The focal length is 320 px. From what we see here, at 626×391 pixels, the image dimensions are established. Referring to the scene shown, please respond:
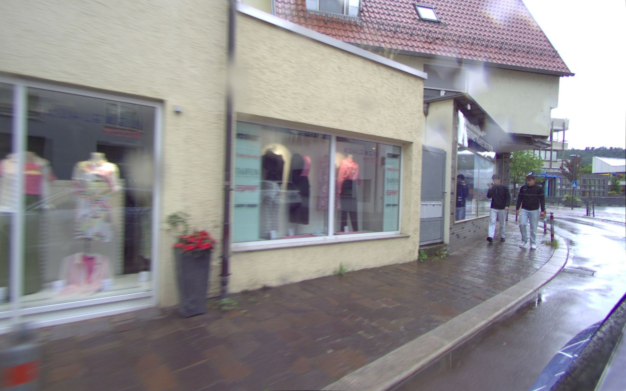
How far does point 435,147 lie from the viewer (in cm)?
703

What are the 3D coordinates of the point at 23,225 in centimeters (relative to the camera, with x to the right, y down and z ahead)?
(-276, 32, 312)

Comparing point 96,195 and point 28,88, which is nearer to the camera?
point 28,88

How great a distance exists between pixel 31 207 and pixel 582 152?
52.7m

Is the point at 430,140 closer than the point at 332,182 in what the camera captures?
No

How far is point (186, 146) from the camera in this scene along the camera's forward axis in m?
3.94

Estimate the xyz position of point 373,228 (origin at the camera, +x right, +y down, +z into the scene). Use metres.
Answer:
(1.40, 0.76, 7.05)

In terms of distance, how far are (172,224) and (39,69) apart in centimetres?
191

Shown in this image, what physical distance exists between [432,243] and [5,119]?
27.3ft

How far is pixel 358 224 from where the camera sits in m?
6.82

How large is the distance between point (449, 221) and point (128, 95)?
21.8 feet

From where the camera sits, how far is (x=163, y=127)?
3.84 m

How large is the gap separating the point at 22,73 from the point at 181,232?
6.97 feet

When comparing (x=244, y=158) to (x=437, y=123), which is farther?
(x=437, y=123)

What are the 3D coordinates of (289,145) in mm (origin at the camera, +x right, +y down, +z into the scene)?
(-343, -797, 5813)

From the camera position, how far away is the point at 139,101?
371 centimetres

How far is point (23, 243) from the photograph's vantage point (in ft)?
10.2

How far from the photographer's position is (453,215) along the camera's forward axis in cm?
741

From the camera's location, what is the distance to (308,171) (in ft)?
20.0

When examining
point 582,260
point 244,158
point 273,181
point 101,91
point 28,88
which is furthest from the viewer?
point 582,260

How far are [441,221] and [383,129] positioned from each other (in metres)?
2.72

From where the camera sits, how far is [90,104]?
168 inches

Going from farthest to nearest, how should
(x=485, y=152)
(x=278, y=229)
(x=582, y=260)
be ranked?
(x=485, y=152), (x=582, y=260), (x=278, y=229)
